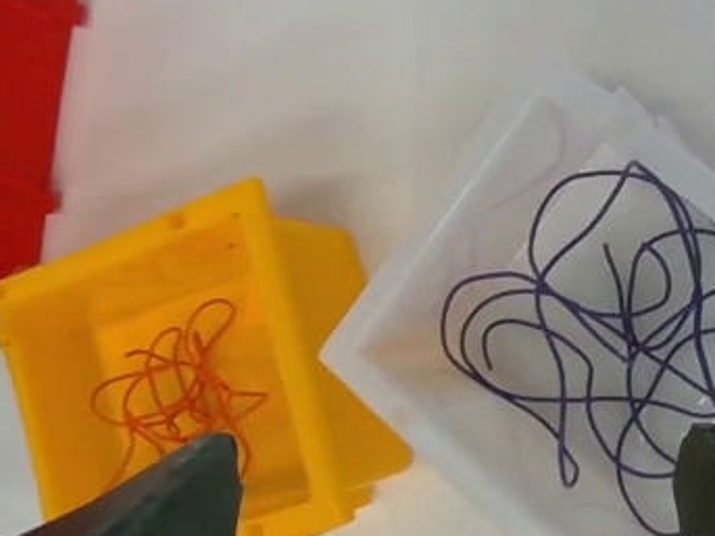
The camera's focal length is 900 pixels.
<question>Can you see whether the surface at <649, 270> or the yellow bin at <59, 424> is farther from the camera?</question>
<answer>The yellow bin at <59, 424>, it's more distant.</answer>
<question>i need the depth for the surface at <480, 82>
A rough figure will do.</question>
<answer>I'd estimate 36 cm.</answer>
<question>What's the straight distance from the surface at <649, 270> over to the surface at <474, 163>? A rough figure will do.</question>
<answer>Around 9 cm, point to point.</answer>
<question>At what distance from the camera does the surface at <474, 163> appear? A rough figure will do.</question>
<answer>Estimated at 27 cm.</answer>
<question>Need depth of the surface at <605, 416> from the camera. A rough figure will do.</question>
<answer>32 cm from the camera.</answer>
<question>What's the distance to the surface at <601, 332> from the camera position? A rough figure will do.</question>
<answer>32 cm from the camera.</answer>
